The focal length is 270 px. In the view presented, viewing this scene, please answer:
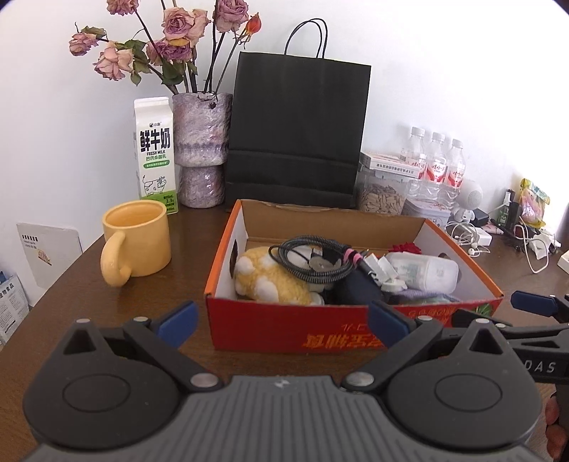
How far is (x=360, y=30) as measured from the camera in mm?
450

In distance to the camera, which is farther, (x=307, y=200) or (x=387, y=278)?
(x=307, y=200)

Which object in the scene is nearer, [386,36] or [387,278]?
[387,278]

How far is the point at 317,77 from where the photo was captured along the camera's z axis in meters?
0.42

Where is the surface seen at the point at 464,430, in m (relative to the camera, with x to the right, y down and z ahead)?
(0.037, 0.040, 0.033)

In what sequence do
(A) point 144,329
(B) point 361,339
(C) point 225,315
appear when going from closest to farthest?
1. (A) point 144,329
2. (C) point 225,315
3. (B) point 361,339

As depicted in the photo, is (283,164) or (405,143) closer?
(283,164)

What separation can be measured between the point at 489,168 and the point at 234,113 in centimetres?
70.9

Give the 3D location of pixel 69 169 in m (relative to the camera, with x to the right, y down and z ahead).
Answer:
(-0.646, -0.205, 0.591)

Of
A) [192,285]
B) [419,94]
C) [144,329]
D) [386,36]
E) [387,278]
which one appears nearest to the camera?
[144,329]

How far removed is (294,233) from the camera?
428 mm

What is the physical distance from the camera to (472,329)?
0.07m

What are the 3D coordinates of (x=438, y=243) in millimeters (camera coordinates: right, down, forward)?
(250, 11, 375)

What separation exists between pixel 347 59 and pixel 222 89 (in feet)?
0.95

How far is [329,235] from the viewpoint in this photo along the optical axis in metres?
0.43

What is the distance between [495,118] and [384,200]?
47.5cm

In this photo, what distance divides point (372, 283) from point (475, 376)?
0.24 meters

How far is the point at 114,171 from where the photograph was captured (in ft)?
1.98

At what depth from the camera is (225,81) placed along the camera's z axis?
19.81 inches

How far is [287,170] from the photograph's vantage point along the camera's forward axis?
502mm

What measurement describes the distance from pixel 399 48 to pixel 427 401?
68.1 cm

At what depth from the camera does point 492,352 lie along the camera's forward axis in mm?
64

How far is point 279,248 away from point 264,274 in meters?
0.04
